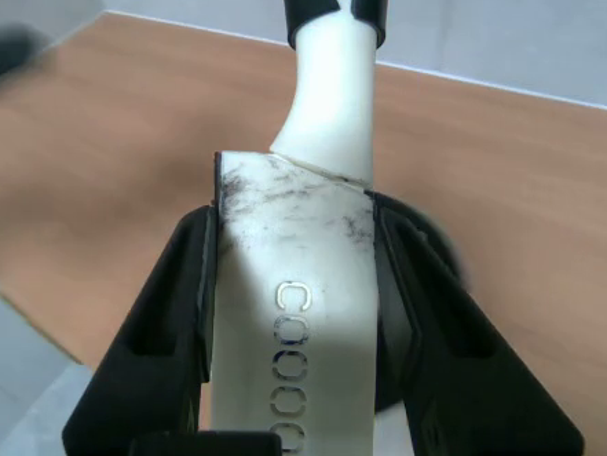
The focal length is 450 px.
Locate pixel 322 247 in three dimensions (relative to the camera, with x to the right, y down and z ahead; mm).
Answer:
(5, 5, 125)

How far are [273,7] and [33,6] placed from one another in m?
0.51

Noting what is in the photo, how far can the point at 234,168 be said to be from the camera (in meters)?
0.13

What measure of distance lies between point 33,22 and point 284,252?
100.0cm

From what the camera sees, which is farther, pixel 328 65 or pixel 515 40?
pixel 515 40

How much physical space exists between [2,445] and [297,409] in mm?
1413

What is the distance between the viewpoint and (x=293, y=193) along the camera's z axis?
12.7 centimetres

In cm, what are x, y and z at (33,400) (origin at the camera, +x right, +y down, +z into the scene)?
(-74.0, 47.4, 116.4)

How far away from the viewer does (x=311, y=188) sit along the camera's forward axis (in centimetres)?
12.8

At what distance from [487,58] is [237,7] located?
1.384 ft

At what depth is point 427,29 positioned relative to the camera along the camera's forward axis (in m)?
0.62

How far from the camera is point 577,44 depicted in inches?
21.41

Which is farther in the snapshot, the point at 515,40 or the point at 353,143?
the point at 515,40

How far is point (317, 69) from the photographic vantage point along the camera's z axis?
13.4 centimetres

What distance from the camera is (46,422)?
1.22m

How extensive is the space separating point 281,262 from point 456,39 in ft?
1.92

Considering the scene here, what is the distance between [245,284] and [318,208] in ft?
0.10

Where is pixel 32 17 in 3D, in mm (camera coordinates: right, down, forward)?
(-545, -424, 857)

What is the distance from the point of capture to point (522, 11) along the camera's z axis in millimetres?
550

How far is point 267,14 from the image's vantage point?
0.75 metres
